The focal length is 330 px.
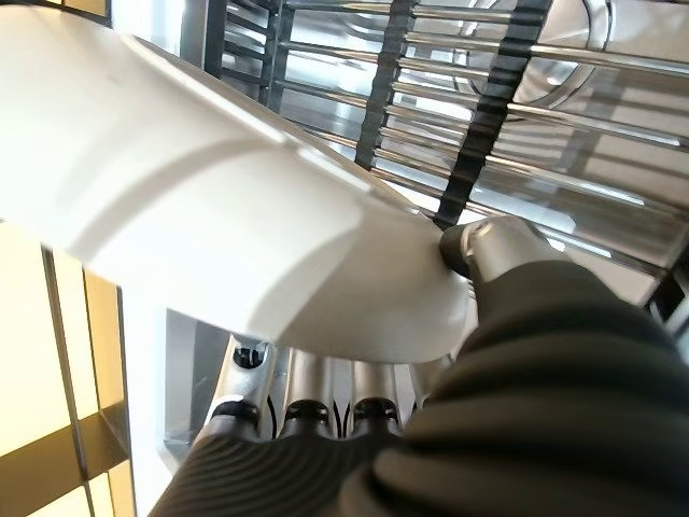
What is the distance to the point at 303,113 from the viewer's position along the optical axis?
29.7 centimetres

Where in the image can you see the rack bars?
(484, 119)
